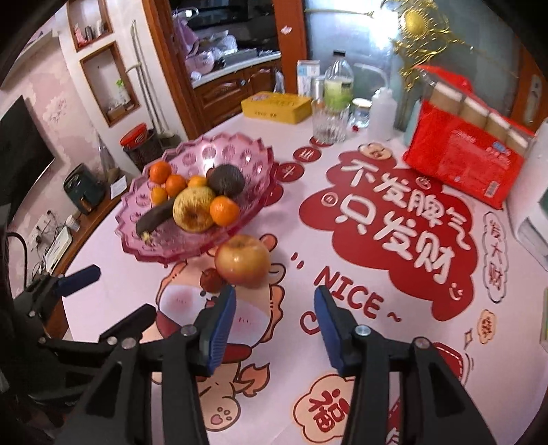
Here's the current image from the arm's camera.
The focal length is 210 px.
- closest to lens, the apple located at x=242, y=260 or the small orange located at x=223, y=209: apple
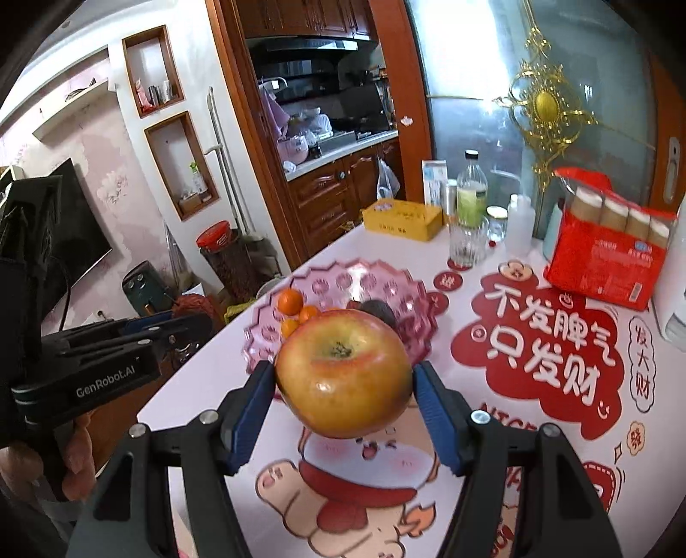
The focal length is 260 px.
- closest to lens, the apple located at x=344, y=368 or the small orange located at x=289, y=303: apple
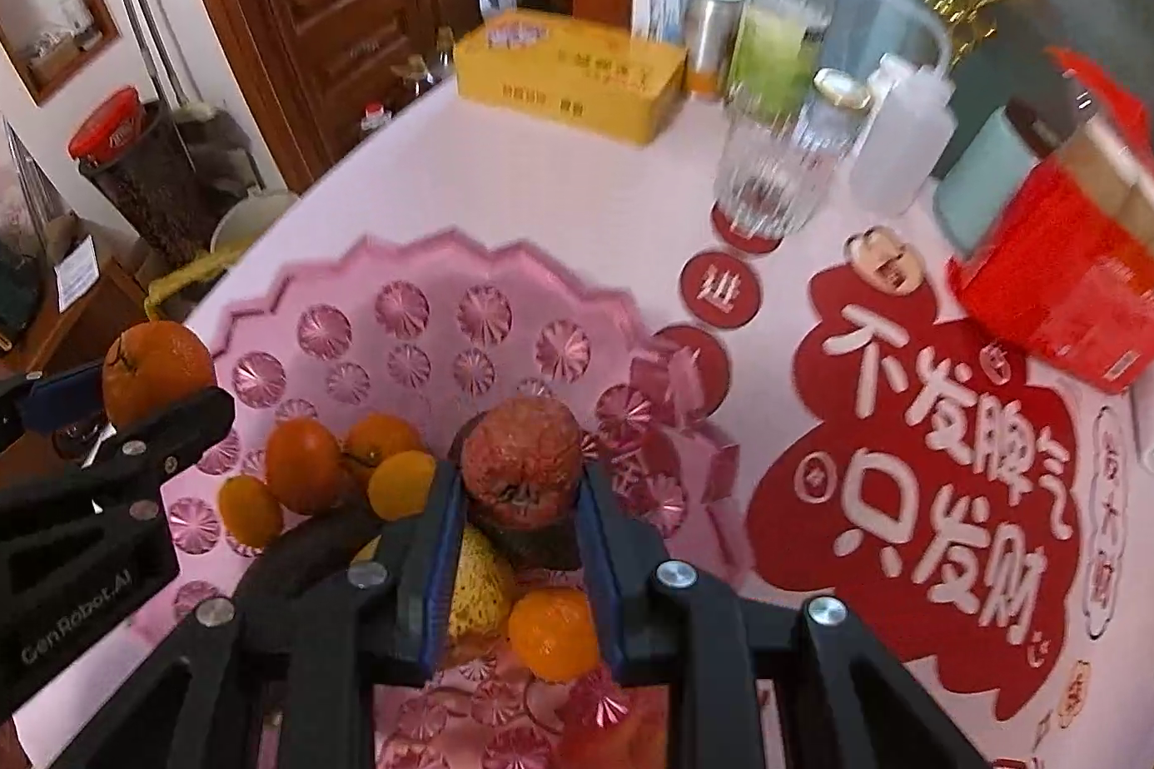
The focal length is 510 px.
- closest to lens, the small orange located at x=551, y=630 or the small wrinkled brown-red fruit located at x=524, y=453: small wrinkled brown-red fruit
